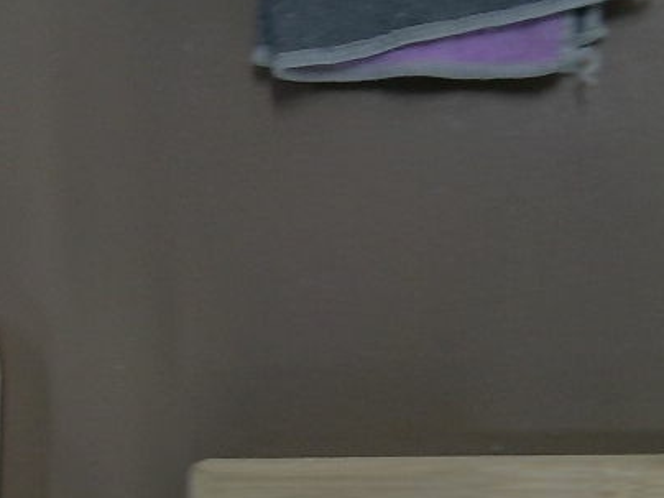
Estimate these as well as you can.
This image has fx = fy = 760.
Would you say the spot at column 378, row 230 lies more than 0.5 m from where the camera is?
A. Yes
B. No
B. No
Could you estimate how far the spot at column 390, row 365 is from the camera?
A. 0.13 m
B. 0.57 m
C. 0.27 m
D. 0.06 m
C. 0.27 m
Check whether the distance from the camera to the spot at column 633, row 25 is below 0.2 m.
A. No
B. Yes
A. No
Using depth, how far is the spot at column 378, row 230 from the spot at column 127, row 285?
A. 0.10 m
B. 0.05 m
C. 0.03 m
A. 0.10 m
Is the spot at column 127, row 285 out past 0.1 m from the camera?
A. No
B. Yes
B. Yes
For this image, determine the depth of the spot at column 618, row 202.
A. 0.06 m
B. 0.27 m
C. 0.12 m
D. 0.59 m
B. 0.27 m
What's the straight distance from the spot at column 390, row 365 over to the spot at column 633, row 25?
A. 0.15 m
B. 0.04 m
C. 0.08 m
A. 0.15 m
